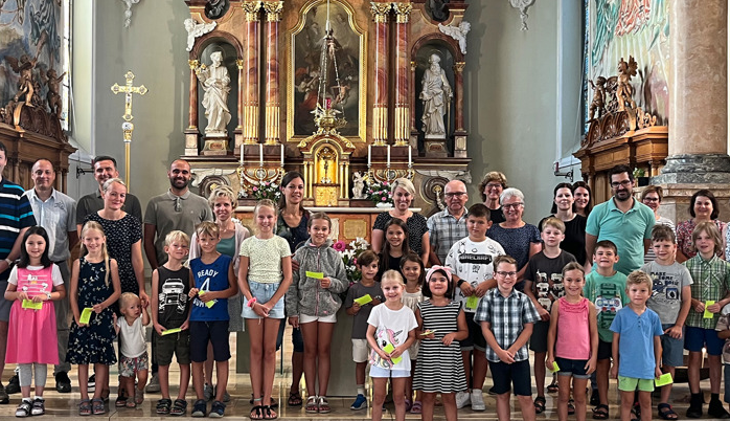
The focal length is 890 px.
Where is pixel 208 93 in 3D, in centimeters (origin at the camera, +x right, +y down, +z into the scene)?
(-277, -207, 1581)

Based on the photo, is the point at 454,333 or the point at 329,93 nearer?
the point at 454,333

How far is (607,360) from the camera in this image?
6.17 meters

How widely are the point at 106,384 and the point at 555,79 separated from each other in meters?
11.9

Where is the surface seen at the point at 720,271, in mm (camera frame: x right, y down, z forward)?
(2479, 427, 6297)

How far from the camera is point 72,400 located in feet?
21.2

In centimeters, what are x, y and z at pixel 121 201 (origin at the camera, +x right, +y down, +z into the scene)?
(-172, -6, 631)

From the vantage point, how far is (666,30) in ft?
35.3

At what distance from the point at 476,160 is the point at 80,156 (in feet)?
23.2

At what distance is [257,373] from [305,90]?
33.7 feet

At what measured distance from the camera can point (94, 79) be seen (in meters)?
15.6

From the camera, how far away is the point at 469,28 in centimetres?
1633

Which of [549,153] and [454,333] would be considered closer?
[454,333]

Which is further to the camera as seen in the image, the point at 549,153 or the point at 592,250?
the point at 549,153

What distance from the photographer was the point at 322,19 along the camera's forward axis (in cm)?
1603

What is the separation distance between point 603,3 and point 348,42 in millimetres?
4500

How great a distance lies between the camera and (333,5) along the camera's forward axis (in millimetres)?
15977

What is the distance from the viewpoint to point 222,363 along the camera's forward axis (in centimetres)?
619

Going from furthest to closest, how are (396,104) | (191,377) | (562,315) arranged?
(396,104), (191,377), (562,315)

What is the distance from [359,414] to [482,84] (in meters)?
11.3

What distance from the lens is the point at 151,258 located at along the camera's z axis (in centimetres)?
689

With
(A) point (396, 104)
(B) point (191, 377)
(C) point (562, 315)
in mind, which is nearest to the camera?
(C) point (562, 315)

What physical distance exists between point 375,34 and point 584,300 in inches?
420
